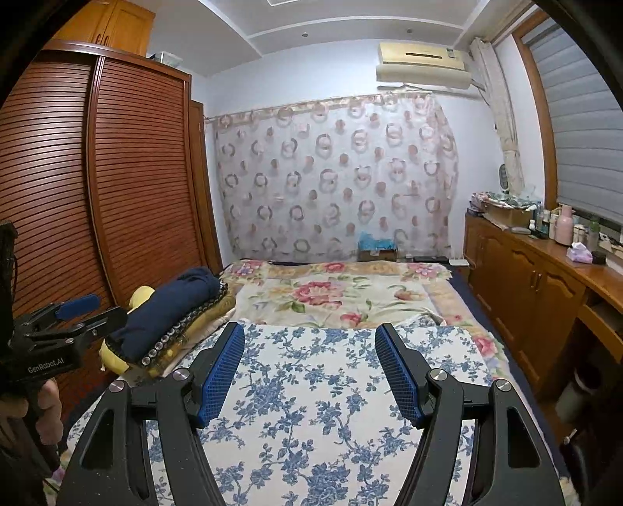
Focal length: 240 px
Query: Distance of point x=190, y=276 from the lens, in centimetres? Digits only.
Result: 49.0
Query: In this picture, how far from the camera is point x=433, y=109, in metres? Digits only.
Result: 1.575
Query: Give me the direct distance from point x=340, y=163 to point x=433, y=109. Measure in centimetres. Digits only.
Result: 98.9
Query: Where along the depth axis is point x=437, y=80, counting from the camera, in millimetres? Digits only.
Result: 1398
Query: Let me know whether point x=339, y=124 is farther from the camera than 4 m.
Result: No.
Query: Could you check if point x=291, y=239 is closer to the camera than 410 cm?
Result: Yes.
